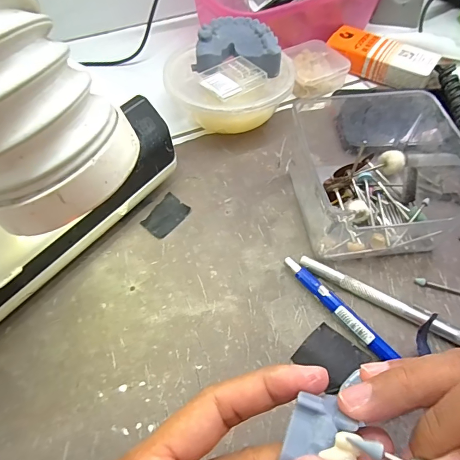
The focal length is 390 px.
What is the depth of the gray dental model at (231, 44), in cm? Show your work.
Opposite edges: (195, 48), (281, 48)
Physical span ≈ 6.8 cm
Apparent span = 281 - 195 = 86 px
Distance = focal length · physical span / apparent span = 390 · 6.8 / 86 = 30.8 cm
